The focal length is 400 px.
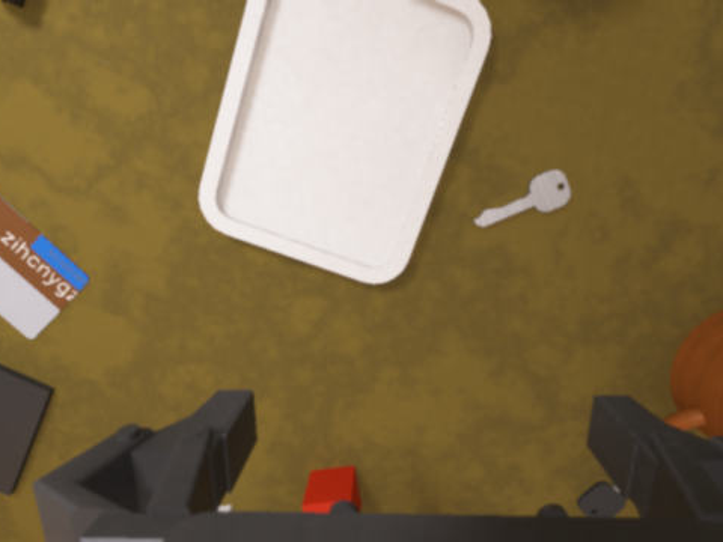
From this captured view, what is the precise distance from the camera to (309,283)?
0.748ft

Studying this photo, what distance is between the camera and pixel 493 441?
0.796ft

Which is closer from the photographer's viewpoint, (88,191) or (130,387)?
(88,191)

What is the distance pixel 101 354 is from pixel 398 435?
0.181m

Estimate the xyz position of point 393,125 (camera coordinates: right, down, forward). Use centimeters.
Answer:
(1.7, -7.4, 20.4)

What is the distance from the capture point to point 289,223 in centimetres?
21.8

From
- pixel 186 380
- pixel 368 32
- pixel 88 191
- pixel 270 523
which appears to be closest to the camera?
pixel 270 523

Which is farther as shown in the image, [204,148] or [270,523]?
[204,148]

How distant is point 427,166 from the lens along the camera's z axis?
0.660 ft

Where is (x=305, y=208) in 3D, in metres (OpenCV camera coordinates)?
(-0.030, -0.033, 0.216)

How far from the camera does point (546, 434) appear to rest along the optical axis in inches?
9.43

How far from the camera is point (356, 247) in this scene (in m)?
0.219

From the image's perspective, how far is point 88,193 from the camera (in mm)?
225

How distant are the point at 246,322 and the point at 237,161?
8.9 cm

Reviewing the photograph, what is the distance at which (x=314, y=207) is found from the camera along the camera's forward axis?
0.216 meters

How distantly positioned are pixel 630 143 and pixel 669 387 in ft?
0.477

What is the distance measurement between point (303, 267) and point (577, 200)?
0.153 meters

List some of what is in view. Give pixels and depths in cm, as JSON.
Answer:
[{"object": "key", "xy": [535, 197], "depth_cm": 20.7}, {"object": "cube", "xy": [330, 488], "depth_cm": 23.5}, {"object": "tray", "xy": [341, 127], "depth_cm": 20.6}]
